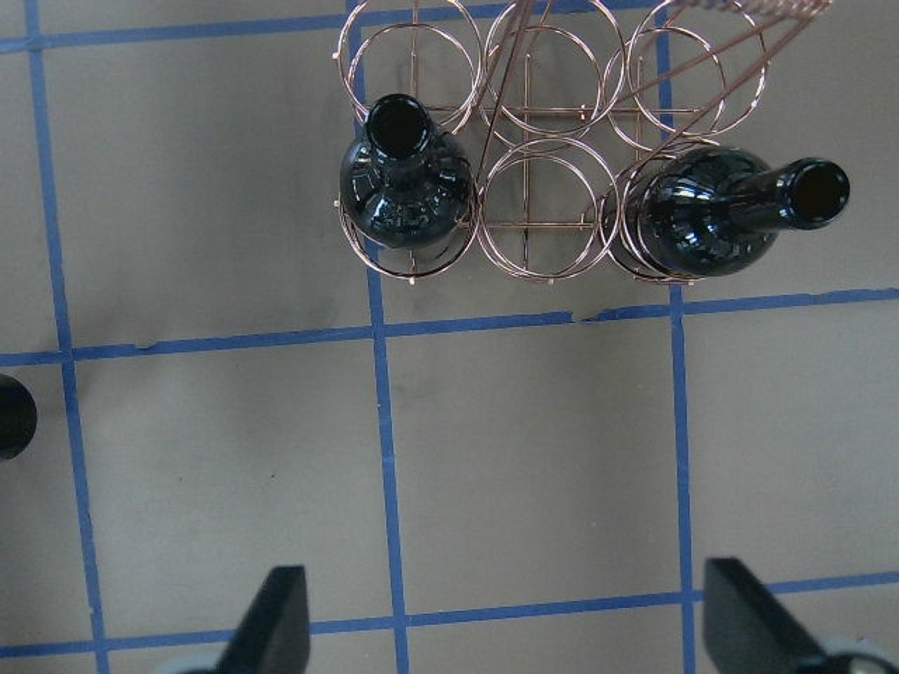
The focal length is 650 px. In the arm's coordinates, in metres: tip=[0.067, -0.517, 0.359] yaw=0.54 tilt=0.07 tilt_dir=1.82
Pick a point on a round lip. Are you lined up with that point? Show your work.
Round lip: pixel (395, 98)
Spot straight below the gripper: (460, 399)
Error right in the image ≈ -0.029 m
Error up in the image ≈ 0.150 m
Image right, in the arm's axes = (cos(yaw), sin(yaw)) = (cos(0.54), sin(0.54)) = (0.858, 0.514)
Image up, in the arm's axes = (-sin(yaw), cos(yaw)) = (-0.514, 0.858)
Move = error right × image right + error up × image up = -0.029 × (0.858, 0.514) + 0.150 × (-0.514, 0.858) = (-0.102, 0.114) m
Goal = tip + move = (0.067, -0.517) + (-0.102, 0.114) = (-0.035, -0.403) m
Distance to move = √((-0.102)² + 0.114²) = 0.153 m
Lined up (within 0.02 m)? 0.153 ≥ 0.02, so no
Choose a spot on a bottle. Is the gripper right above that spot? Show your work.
Bottle: pixel (408, 181)
Spot straight below the gripper: (460, 399)
Error right in the image ≈ -0.027 m
Error up in the image ≈ 0.128 m
Image right, in the arm's axes = (cos(yaw), sin(yaw)) = (cos(0.54), sin(0.54)) = (0.858, 0.514)
Image up, in the arm's axes = (-sin(yaw), cos(yaw)) = (-0.514, 0.858)
Move = error right × image right + error up × image up = -0.027 × (0.858, 0.514) + 0.128 × (-0.514, 0.858) = (-0.089, 0.096) m
Goal = tip + move = (0.067, -0.517) + (-0.089, 0.096) = (-0.022, -0.421) m
Distance to move = √((-0.089)² + 0.096²) = 0.131 m
Lined up (within 0.02 m)? 0.131 ≥ 0.02, so no
